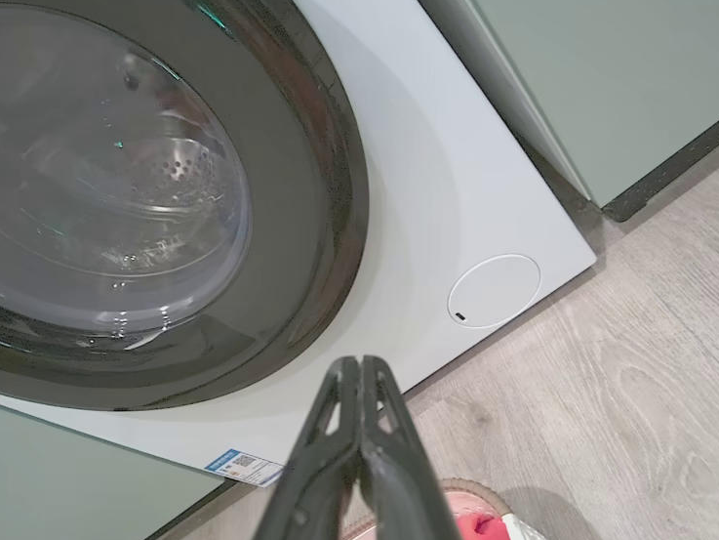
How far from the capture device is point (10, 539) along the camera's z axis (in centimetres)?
77.0

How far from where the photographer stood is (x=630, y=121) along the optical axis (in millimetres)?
497

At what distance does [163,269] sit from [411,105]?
0.295 meters

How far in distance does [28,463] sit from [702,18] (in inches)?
37.36

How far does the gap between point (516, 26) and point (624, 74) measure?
4.90 inches

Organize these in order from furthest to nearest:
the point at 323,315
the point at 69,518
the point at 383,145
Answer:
the point at 69,518 > the point at 323,315 > the point at 383,145

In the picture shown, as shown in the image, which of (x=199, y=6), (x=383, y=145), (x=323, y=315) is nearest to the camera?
(x=199, y=6)

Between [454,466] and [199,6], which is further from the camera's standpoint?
[454,466]

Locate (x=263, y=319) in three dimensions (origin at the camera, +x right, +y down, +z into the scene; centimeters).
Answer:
(-10.1, 5.2, 49.7)

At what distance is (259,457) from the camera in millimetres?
710

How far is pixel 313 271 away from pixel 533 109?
0.257m

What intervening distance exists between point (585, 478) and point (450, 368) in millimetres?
247

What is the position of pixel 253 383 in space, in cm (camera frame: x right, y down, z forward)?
(-12.4, 13.0, 53.9)

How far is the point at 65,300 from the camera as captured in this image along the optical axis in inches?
19.52

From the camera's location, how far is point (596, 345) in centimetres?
56.1

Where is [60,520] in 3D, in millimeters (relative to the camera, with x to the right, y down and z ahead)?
(-511, 425, 755)

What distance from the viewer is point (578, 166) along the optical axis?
517mm

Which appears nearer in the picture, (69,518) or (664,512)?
(664,512)

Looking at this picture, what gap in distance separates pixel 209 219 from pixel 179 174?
0.163ft

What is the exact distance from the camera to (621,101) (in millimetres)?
481

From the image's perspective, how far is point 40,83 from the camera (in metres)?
0.376

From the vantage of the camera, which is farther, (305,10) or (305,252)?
(305,252)

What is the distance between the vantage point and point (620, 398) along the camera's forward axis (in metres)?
0.504
